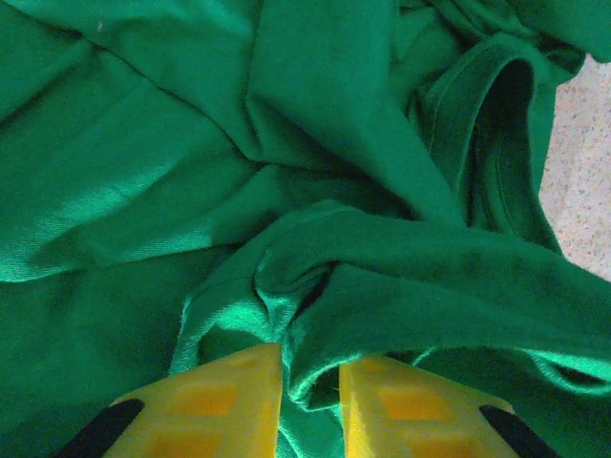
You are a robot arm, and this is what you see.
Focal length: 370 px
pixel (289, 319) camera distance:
0.095m
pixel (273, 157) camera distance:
0.150m
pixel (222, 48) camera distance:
0.145m
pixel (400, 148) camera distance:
0.136m
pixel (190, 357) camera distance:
0.104m
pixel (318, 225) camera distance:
0.108m
